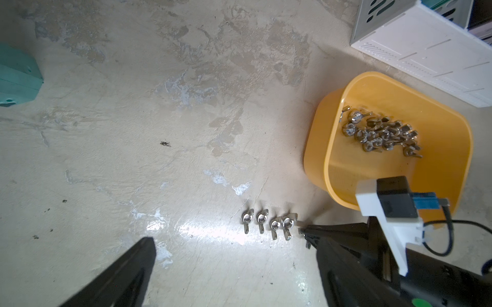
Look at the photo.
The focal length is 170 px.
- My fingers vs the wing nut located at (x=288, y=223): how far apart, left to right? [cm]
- Roughly 7.8 cm to the right for the wing nut located at (x=288, y=223).
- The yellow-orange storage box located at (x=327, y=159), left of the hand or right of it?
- I'd say right.
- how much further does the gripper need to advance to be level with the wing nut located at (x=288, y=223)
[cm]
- Still 12.9 cm.
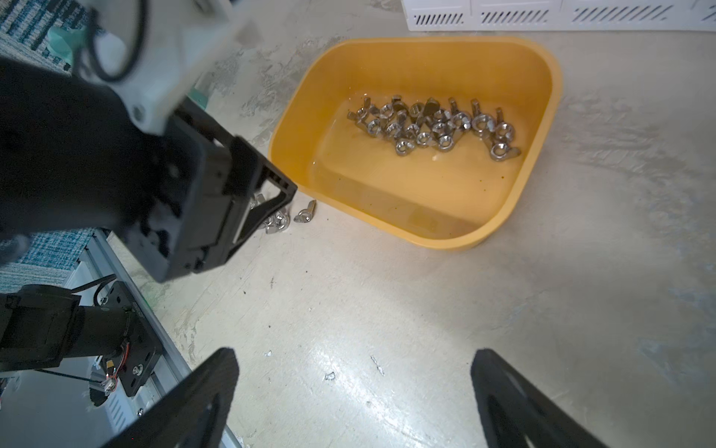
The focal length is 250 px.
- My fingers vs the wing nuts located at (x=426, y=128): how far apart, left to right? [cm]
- Roughly 7.8 cm to the right for the wing nuts located at (x=426, y=128).
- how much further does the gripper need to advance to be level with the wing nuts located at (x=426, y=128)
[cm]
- Still 22.8 cm.
